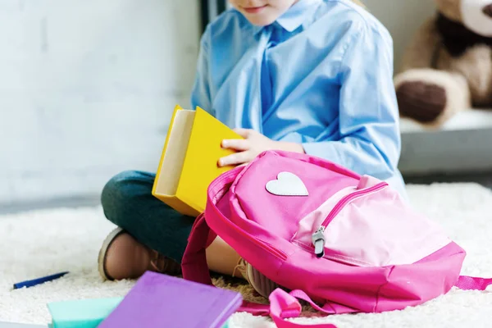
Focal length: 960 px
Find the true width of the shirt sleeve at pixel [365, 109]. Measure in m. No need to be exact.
0.11m
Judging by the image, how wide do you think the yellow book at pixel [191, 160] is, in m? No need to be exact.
0.12m, roughly.
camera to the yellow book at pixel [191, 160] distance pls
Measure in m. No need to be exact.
1.62m or so.
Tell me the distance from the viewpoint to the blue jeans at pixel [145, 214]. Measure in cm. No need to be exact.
182cm, roughly.
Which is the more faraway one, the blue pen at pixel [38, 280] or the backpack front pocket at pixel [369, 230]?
The blue pen is the farther one.
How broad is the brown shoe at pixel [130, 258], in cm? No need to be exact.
Probably around 8cm.
